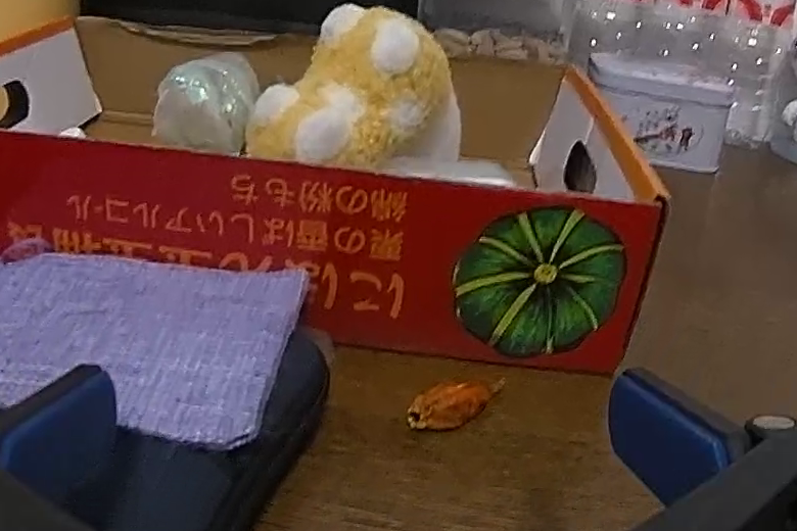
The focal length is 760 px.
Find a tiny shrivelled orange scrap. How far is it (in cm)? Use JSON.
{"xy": [449, 406], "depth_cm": 23.1}
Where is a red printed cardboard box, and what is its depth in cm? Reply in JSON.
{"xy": [198, 231], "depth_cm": 25.8}
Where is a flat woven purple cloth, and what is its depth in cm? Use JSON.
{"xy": [98, 336], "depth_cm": 20.3}
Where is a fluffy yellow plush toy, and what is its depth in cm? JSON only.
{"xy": [354, 101], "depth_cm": 30.7}
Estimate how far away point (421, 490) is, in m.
0.206
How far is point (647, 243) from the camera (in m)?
0.242
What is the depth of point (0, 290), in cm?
23.2
